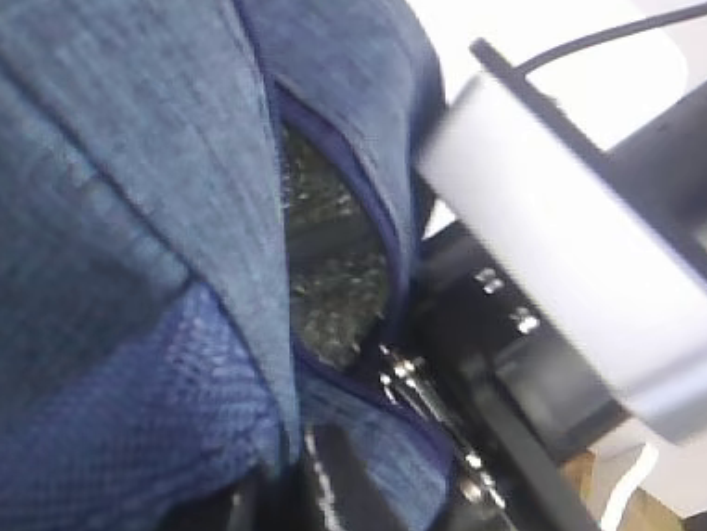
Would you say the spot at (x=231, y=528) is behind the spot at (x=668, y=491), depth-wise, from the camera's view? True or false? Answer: False.
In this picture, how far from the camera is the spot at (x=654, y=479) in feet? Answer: Approx. 5 feet.
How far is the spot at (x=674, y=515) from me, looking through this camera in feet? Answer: Approx. 5 feet.
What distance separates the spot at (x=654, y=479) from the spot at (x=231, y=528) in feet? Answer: Approx. 5 feet.
